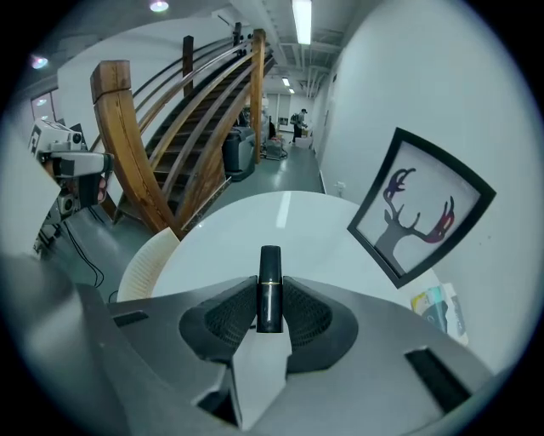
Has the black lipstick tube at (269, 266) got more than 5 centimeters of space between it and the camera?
yes

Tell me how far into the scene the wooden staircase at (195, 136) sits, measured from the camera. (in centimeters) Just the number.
83.4

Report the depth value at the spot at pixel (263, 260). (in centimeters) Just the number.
11.8

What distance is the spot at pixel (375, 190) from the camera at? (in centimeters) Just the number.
17.5

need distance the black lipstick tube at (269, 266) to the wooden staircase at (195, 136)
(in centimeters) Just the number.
114.8

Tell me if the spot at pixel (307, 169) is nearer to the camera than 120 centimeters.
no

